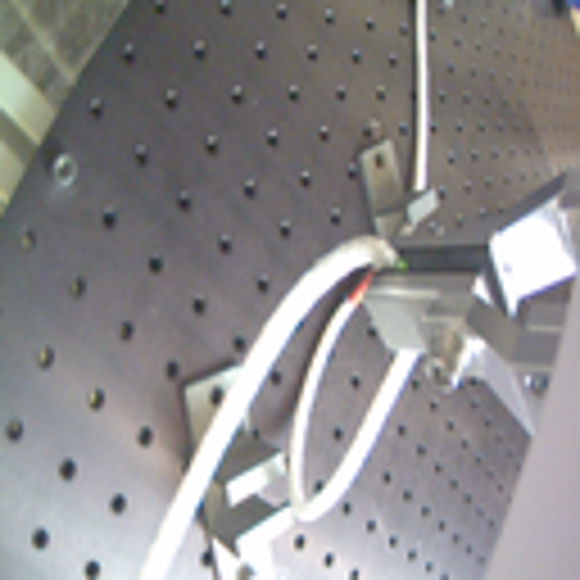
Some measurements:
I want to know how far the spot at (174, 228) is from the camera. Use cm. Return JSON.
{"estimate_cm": 20.0}
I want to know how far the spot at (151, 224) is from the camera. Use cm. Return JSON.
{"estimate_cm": 19.4}
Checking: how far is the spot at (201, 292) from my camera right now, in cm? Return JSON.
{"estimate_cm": 20.7}
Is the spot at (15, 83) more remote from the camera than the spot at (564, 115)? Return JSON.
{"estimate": false}
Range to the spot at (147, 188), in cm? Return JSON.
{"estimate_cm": 19.3}
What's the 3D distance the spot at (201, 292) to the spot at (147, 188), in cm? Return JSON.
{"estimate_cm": 4.2}
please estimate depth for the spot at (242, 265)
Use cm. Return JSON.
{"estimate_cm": 22.0}
